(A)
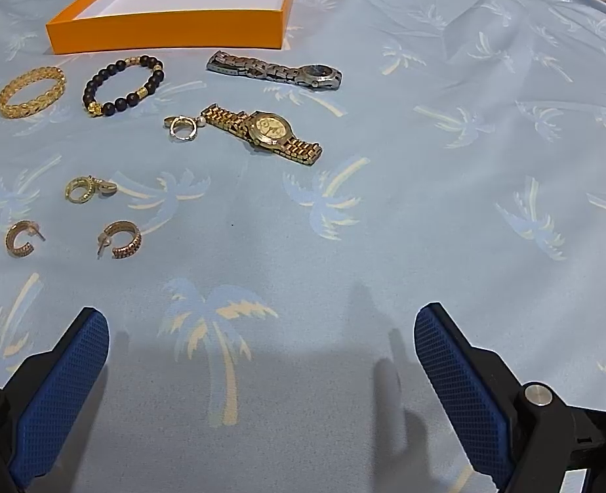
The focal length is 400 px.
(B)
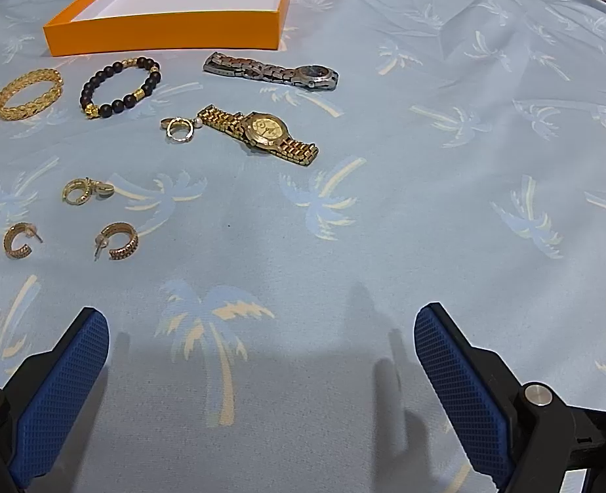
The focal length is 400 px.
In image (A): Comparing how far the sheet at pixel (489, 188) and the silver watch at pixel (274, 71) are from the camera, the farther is the silver watch.
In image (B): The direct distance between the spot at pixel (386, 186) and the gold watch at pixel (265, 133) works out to 6.7cm.
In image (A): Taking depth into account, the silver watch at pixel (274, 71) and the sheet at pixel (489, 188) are 15.3cm apart.
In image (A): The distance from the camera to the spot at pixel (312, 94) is 24.0cm.
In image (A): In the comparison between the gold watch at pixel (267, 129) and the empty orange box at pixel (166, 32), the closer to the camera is the gold watch.
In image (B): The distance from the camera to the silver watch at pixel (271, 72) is 24.7cm.
